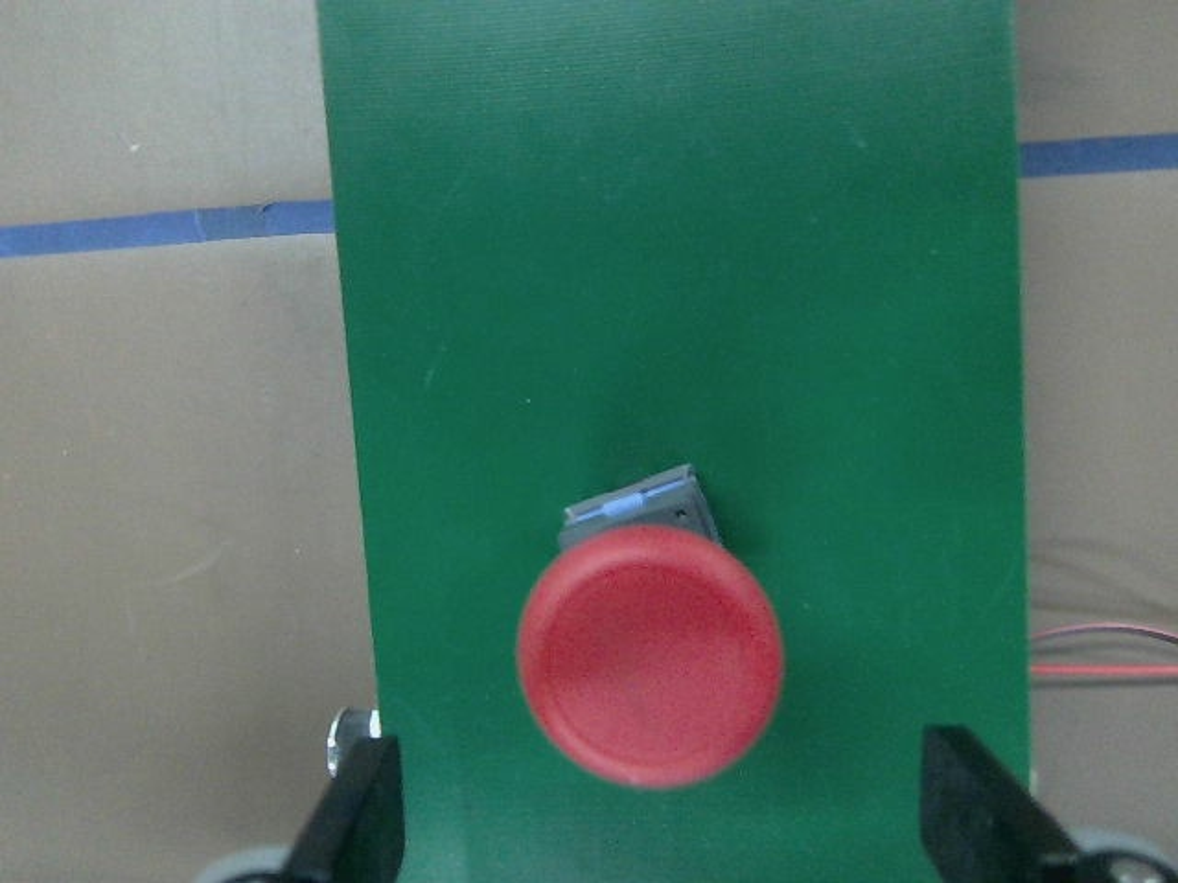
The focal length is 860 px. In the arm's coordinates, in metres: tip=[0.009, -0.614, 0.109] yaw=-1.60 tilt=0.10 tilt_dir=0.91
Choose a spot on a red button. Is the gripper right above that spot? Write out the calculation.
Red button: at (648, 653)
Spot straight below the gripper: (655, 749)
Error right in the image ≈ -0.001 m
Error up in the image ≈ 0.021 m
Image right, in the arm's axes = (cos(yaw), sin(yaw)) = (cos(-1.60), sin(-1.60)) = (-0.029, -1.000)
Image up, in the arm's axes = (-sin(yaw), cos(yaw)) = (1.000, -0.029)
Move = error right × image right + error up × image up = -0.001 × (-0.029, -1.000) + 0.021 × (1.000, -0.029) = (0.021, 0.000) m
New position = tip + move = (0.009, -0.614) + (0.021, 0.000) = (0.030, -0.614) m
Length of the move = √(0.021² + 0.000²) = 0.021 m
Lined up (within 0.02 m)? 0.021 ≥ 0.02, so no
